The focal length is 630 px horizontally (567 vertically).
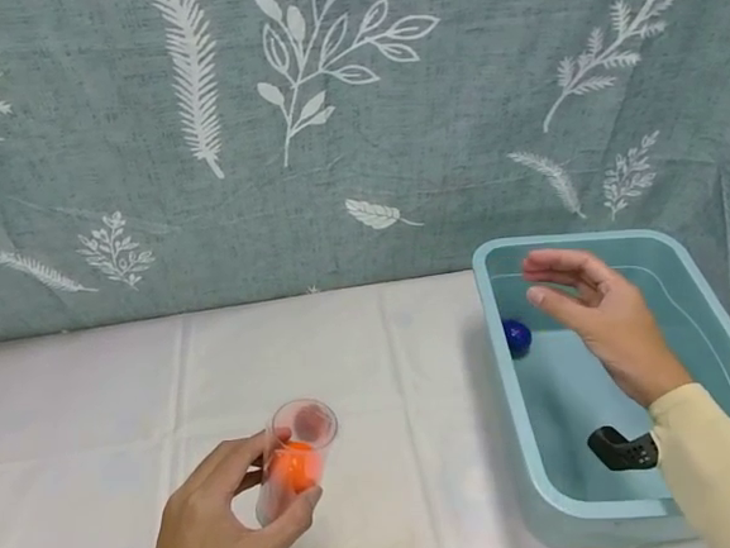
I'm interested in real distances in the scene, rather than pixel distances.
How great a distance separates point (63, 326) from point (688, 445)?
0.709 meters

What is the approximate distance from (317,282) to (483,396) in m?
0.270

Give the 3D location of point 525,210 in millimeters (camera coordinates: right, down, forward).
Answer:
(208, -92, 805)

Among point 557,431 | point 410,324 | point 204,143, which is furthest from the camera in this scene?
point 410,324

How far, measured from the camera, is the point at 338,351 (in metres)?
0.803

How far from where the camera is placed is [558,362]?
2.524 ft

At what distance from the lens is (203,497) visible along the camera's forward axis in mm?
429

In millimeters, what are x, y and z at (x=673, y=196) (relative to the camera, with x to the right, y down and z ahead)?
(418, -117, 836)

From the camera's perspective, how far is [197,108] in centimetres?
56.5

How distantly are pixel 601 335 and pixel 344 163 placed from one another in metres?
0.335

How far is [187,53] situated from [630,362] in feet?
1.508

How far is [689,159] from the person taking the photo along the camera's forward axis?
30.68 inches

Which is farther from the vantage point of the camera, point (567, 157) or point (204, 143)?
point (567, 157)

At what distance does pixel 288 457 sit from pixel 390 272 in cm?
42.6

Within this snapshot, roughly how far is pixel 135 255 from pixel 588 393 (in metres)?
0.551

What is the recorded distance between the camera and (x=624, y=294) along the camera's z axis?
526mm

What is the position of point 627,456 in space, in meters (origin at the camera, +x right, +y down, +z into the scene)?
(0.200, 0.153, 0.493)

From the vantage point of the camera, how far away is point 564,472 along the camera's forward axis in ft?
2.270

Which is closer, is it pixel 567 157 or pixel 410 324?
pixel 567 157

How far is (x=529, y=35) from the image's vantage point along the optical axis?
584 millimetres

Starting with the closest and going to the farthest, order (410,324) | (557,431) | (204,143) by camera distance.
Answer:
1. (204,143)
2. (557,431)
3. (410,324)

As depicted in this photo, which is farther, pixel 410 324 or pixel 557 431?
pixel 410 324

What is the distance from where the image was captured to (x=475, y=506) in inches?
26.37
